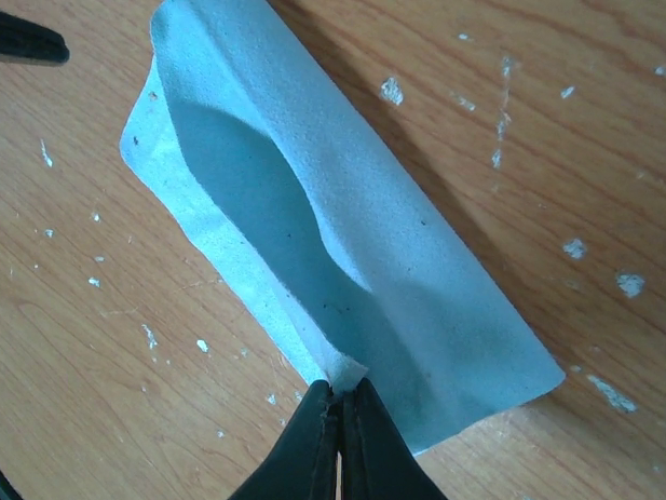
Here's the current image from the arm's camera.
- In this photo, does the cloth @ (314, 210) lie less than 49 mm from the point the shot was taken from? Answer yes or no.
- no
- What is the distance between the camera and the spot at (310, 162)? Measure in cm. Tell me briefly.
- The depth of the spot at (310, 162) is 9.3 cm.
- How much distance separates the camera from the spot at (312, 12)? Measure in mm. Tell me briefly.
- Measured from the camera, the spot at (312, 12) is 101 mm away.
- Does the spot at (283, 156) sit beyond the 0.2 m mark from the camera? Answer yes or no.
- no
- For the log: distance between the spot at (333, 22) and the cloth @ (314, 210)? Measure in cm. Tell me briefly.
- A straight line from the spot at (333, 22) to the cloth @ (314, 210) would be 4.6 cm long.
